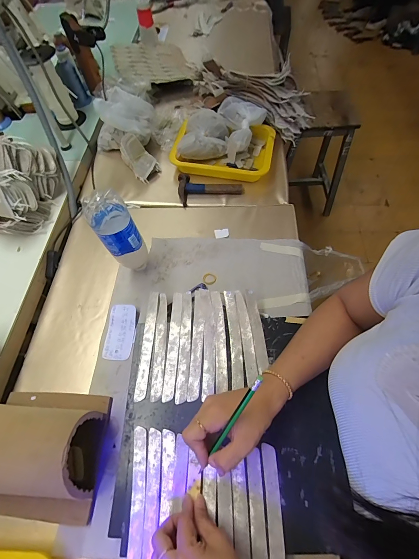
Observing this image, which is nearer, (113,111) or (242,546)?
(242,546)

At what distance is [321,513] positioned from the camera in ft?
0.908

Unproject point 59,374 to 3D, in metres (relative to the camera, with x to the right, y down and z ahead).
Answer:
(-0.269, 0.170, 0.493)

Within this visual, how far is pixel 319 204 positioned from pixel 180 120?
104.9 centimetres

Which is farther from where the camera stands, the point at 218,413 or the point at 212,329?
the point at 212,329

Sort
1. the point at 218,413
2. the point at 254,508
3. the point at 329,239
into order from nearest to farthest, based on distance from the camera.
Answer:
the point at 218,413 < the point at 254,508 < the point at 329,239

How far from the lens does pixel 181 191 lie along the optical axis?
2.210ft

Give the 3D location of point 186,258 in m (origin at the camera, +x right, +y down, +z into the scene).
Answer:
(-0.049, -0.044, 0.591)

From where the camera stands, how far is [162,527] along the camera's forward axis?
1.072 ft

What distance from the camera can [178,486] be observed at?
36.8 centimetres

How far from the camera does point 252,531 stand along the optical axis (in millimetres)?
345

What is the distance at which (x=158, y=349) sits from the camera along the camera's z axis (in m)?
0.457

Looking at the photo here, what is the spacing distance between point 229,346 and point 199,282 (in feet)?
0.532

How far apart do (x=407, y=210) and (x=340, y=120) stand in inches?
28.61

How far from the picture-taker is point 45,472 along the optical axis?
1.096ft

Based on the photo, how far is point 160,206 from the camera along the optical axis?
67.8 cm

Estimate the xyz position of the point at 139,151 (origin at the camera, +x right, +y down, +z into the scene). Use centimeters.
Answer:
(-17.4, -31.7, 68.2)

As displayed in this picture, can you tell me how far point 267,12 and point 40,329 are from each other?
1531mm

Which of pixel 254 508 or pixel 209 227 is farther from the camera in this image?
pixel 209 227

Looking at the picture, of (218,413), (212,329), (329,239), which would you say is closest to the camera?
(218,413)

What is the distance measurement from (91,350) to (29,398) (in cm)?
11.8

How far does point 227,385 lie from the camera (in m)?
0.425

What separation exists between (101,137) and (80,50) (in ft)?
0.811
